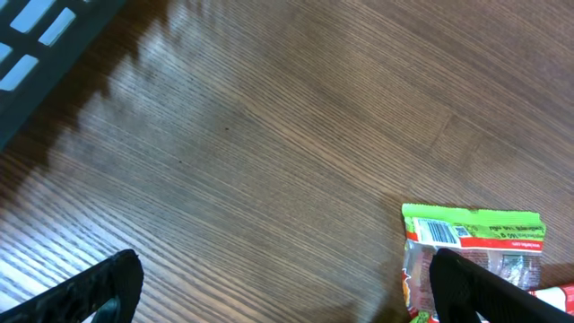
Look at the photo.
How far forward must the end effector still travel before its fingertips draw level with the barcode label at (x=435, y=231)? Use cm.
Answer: 13.1 cm in the pointing direction.
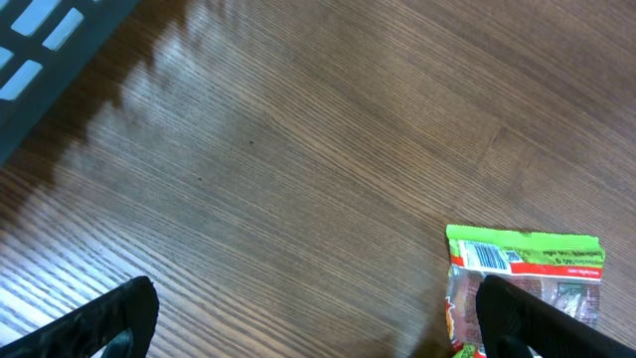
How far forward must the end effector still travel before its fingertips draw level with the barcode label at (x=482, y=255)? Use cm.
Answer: 13.3 cm in the pointing direction.
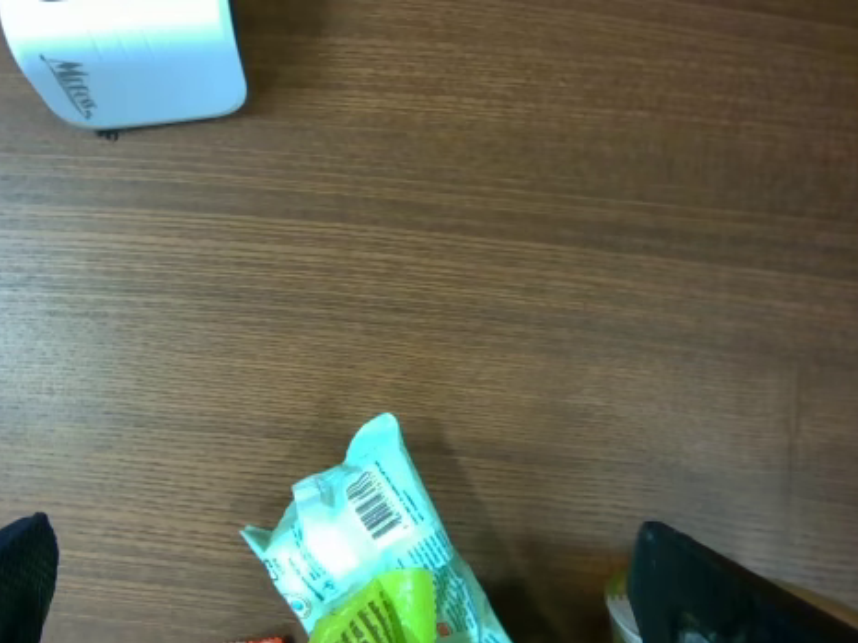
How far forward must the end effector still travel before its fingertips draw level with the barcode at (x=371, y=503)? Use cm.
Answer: 10.3 cm in the pointing direction.
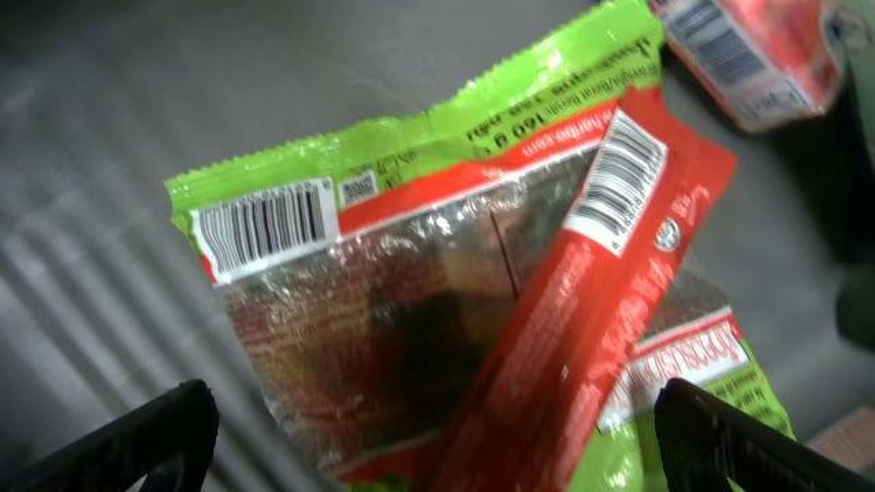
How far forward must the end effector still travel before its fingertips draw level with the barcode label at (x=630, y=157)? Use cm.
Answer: 3.2 cm in the pointing direction.
